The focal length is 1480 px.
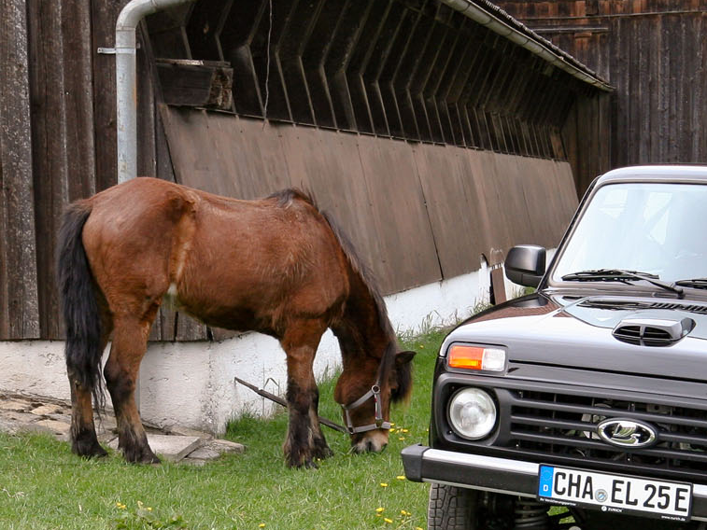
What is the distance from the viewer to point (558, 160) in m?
24.7

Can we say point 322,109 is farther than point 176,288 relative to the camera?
Yes

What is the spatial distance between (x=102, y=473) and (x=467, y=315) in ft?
33.7

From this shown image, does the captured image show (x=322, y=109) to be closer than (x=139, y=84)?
No

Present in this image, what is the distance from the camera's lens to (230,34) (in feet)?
39.4

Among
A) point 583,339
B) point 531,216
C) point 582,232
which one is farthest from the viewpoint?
point 531,216

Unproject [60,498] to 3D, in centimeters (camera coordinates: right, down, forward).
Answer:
(-160, 128, 811)

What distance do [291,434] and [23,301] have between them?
2587mm

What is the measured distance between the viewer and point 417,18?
52.5 feet

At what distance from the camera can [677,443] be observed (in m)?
5.77

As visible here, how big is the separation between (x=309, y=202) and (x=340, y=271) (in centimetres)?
51

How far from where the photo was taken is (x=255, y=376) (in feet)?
38.4

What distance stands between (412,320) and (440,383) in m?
9.40

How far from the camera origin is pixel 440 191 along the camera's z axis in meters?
16.9

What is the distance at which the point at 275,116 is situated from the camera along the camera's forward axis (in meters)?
12.6

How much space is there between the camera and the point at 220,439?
10404 millimetres

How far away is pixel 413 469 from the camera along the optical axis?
6.27 metres

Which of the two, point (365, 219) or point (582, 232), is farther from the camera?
point (365, 219)

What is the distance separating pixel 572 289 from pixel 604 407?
3.77ft

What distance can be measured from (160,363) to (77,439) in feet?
4.76

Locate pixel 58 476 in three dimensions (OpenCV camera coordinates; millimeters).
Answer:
(-1749, 1257, 8805)

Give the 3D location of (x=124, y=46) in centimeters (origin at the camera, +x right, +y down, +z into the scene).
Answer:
(-160, -152, 1065)

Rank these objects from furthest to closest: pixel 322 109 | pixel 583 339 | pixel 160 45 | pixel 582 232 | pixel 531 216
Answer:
pixel 531 216, pixel 322 109, pixel 160 45, pixel 582 232, pixel 583 339
